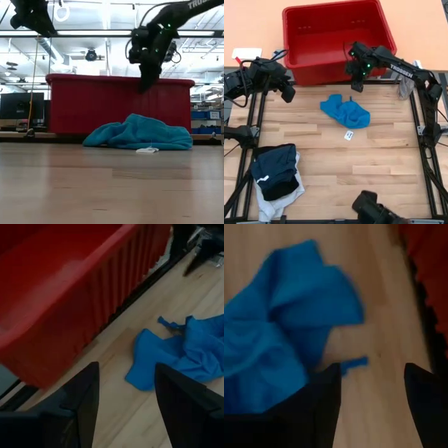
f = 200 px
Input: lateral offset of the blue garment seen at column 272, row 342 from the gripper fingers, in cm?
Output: Roughly 8.9 cm to the left.
